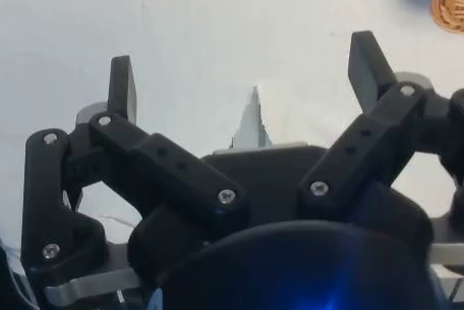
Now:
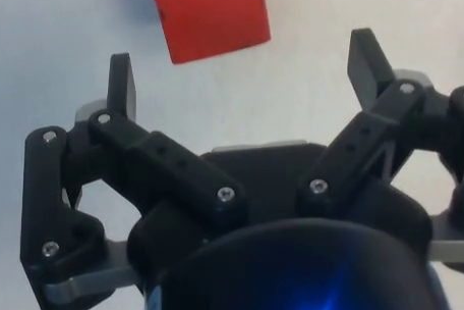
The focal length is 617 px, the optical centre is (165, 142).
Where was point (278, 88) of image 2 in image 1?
out of view
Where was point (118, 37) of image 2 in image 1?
out of view
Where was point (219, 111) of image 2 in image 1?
out of view
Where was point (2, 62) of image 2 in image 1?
out of view
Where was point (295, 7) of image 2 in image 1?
out of view
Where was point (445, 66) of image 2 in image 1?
out of view
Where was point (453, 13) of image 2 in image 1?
out of view
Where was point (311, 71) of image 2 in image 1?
out of view
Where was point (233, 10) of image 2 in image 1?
out of view
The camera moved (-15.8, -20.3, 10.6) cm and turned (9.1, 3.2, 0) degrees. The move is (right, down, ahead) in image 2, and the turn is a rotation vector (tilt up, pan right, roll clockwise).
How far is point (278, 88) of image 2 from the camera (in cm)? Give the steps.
In image 1: out of view, so can't triangulate
Depth ≈ 37.5 cm
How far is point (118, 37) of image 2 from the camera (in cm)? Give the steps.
In image 1: out of view, so can't triangulate
Depth ≈ 35.1 cm
